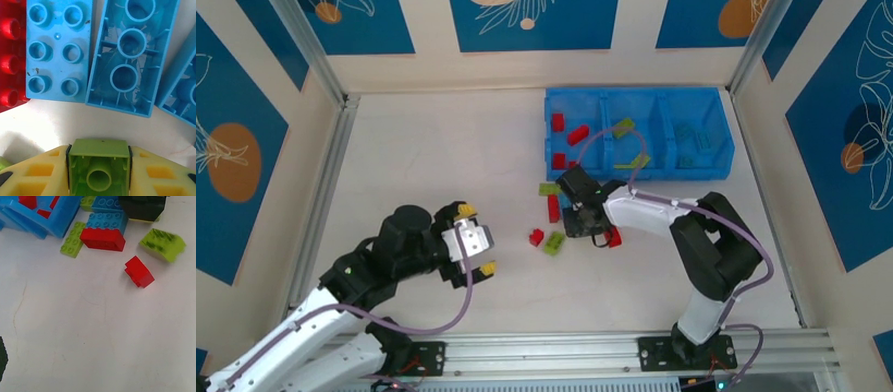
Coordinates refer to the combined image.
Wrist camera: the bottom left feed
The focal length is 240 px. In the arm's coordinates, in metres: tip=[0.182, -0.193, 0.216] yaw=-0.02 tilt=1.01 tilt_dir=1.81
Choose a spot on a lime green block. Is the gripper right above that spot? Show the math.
Lime green block: at (162, 244)
Going straight down, the gripper lands at: (190, 376)
Error right in the image ≈ -0.006 m
Error up in the image ≈ 0.150 m
Image right, in the arm's axes = (cos(yaw), sin(yaw)) = (cos(-0.02), sin(-0.02)) = (1.000, -0.020)
Image up, in the arm's axes = (-sin(yaw), cos(yaw)) = (0.020, 1.000)
Move = error right × image right + error up × image up = -0.006 × (1.000, -0.020) + 0.150 × (0.020, 1.000) = (-0.003, 0.150) m
New position = tip + move = (0.182, -0.193) + (-0.003, 0.150) = (0.179, -0.043) m
Length of the move = √((-0.003)² + 0.150²) = 0.150 m
Lined up (within 0.02 m)? 0.150 ≥ 0.02, so no
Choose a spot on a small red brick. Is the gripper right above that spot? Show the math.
Small red brick: at (139, 272)
Going straight down, the gripper lands at: (190, 376)
Error right in the image ≈ -0.041 m
Error up in the image ≈ 0.121 m
Image right, in the arm's axes = (cos(yaw), sin(yaw)) = (cos(-0.02), sin(-0.02)) = (1.000, -0.020)
Image up, in the arm's axes = (-sin(yaw), cos(yaw)) = (0.020, 1.000)
Move = error right × image right + error up × image up = -0.041 × (1.000, -0.020) + 0.121 × (0.020, 1.000) = (-0.039, 0.122) m
New position = tip + move = (0.182, -0.193) + (-0.039, 0.122) = (0.143, -0.071) m
Length of the move = √((-0.039)² + 0.122²) = 0.128 m
Lined up (within 0.02 m)? 0.128 ≥ 0.02, so no
